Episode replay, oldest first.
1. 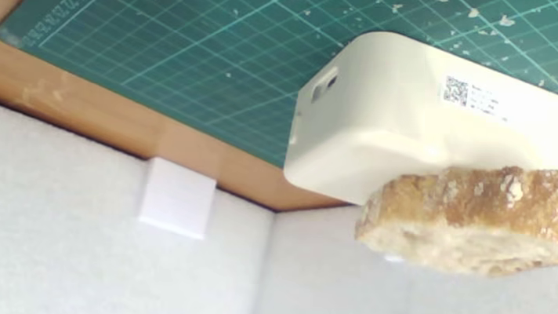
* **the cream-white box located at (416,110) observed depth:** 289 millimetres
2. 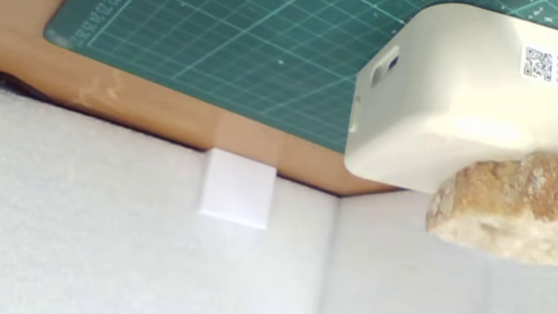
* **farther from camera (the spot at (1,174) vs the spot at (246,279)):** the spot at (246,279)
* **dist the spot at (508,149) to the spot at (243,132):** 292 millimetres
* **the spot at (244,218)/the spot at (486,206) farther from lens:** the spot at (244,218)
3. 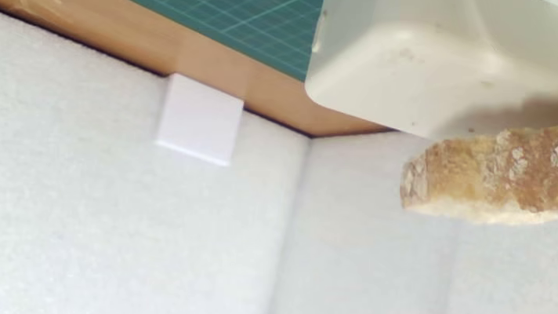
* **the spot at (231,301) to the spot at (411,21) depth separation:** 365 millimetres
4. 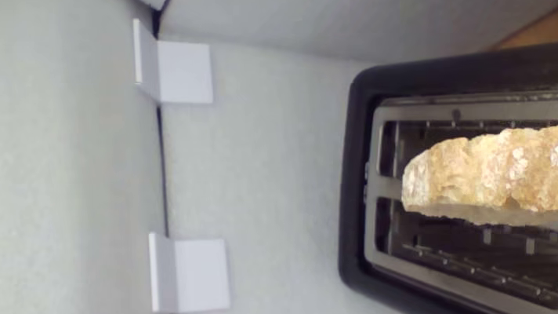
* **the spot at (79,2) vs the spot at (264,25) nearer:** the spot at (79,2)
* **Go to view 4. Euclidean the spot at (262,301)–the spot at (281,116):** 229 millimetres
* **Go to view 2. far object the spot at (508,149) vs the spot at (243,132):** the spot at (243,132)
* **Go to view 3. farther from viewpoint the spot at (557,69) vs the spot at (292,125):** the spot at (292,125)
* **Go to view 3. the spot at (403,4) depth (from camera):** 215 millimetres
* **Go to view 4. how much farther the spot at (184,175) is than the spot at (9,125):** 208 millimetres
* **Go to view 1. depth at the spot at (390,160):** 301 millimetres
